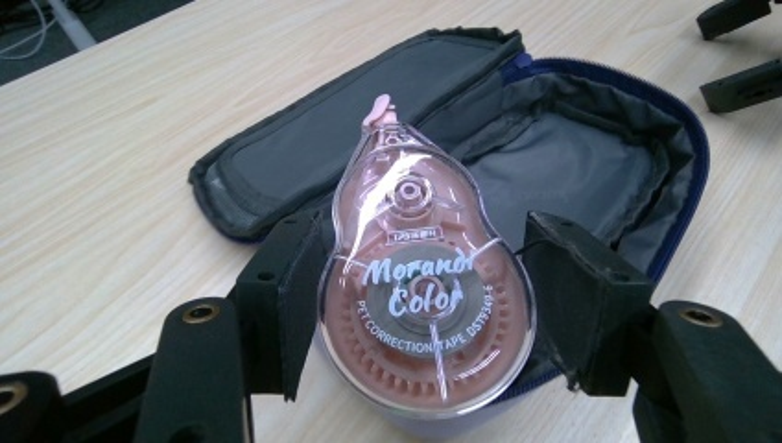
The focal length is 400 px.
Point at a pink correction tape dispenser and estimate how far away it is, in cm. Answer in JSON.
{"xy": [426, 309], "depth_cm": 8.1}
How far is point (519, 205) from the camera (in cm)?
23.1
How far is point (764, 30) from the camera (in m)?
0.323
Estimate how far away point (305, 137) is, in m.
0.251
